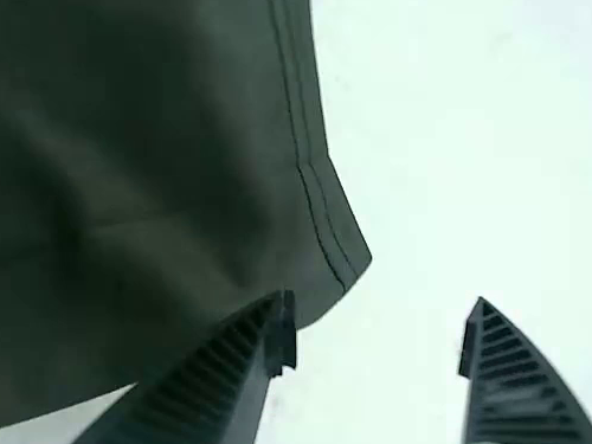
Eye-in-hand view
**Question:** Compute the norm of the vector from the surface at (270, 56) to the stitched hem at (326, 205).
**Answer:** ~55 mm

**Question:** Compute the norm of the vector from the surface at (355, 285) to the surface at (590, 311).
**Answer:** ~110 mm

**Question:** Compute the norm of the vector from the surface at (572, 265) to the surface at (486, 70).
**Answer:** ~90 mm

